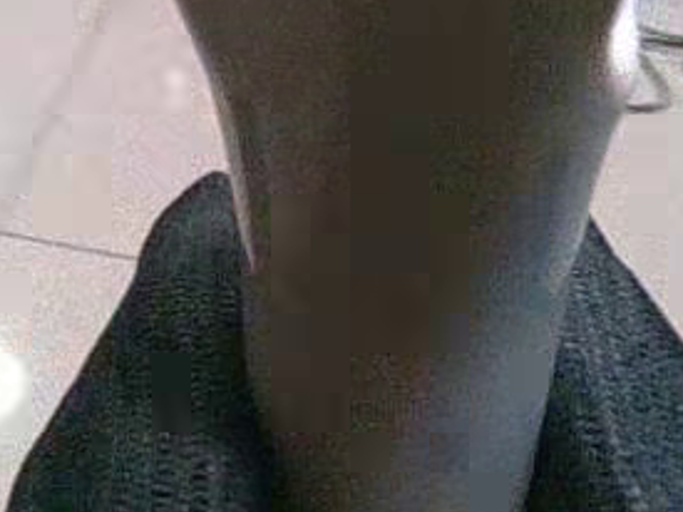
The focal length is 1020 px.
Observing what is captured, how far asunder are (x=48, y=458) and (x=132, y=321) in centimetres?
1.0

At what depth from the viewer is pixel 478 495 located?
0.07 metres

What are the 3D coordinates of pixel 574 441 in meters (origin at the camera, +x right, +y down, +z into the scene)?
(0.014, 0.011, 0.062)

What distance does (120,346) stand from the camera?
0.07 m

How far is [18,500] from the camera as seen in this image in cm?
6.0

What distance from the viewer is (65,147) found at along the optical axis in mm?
1019

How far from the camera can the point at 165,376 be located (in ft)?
0.20

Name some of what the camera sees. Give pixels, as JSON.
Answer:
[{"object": "broom handle", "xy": [435, 58]}]

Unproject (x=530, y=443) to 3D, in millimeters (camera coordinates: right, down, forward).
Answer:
(11, 11, 65)

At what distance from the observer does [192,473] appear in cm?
5.8

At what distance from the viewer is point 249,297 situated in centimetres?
6.1

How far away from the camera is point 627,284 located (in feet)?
0.24
